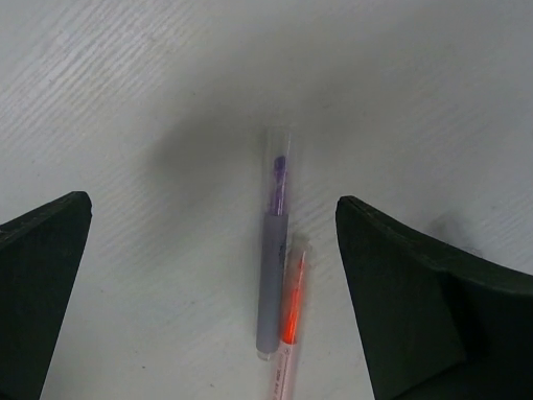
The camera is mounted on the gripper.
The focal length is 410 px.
### Estimate depth: the orange pen at pixel (298, 258).
(A) 2 cm
(B) 9 cm
(C) 4 cm
(D) 19 cm
D

### Gripper needs to go left or right to reach the orange pen at pixel (298, 258)?
(A) left
(B) right
B

### aim check on the purple-grey pen at pixel (277, 155), tolerance 5 cm
(A) No
(B) Yes
B

### Is the purple-grey pen at pixel (277, 155) still farther away than 2 cm along the line the tool tip is pointing?
(A) Yes
(B) No
A

